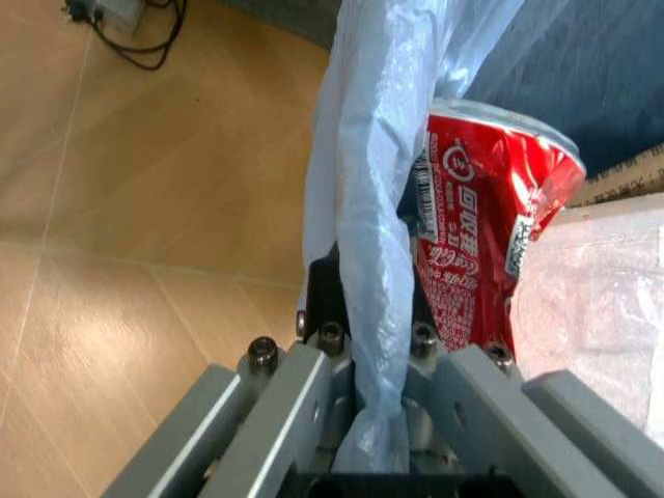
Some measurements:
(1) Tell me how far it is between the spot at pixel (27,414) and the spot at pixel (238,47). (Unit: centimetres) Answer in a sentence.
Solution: In the real scene, the spot at pixel (27,414) and the spot at pixel (238,47) are separated by 79.8 centimeters, point to point.
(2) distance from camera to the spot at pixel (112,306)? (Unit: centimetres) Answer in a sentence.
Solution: From the lens, the spot at pixel (112,306) is about 71.5 centimeters away.
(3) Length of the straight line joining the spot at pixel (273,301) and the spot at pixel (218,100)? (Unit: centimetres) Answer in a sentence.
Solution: The actual distance between the spot at pixel (273,301) and the spot at pixel (218,100) is close to 42.8 centimeters.
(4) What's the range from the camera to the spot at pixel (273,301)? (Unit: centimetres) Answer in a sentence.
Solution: The spot at pixel (273,301) lies at roughly 84.7 centimeters from the camera.
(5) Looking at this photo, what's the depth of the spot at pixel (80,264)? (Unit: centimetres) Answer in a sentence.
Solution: Relative to the camera, the spot at pixel (80,264) sits at a depth of 70.9 centimeters.
